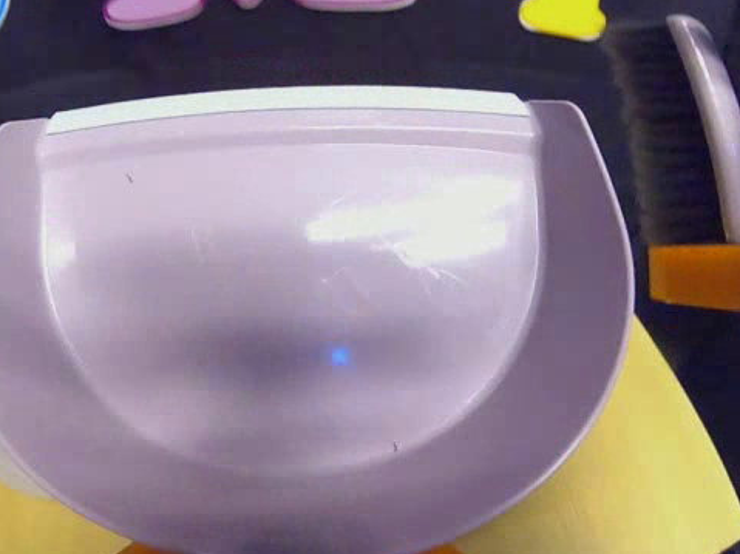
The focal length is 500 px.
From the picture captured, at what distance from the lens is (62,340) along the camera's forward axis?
12.5 cm

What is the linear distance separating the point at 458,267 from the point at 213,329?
0.075 meters

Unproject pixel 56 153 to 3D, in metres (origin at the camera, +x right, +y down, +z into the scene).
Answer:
(-0.096, -0.047, 0.127)

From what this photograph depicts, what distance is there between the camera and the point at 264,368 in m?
0.135

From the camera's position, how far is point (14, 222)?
120 mm

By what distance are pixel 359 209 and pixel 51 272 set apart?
0.097 meters

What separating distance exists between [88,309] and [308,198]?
0.076m

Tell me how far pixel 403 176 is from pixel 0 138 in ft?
0.420

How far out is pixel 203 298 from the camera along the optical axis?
0.440 ft

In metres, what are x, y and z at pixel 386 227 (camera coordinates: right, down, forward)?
(0.005, -0.017, 0.144)

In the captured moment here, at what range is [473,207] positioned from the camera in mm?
148

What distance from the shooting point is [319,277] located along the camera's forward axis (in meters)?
0.140

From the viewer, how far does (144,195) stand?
0.433ft

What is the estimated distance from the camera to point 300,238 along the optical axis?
0.457ft

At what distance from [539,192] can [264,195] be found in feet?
0.290

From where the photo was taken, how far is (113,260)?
13.1 centimetres

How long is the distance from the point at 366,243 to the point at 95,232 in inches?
3.23

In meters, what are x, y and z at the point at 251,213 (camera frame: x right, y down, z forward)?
(-0.034, -0.021, 0.137)
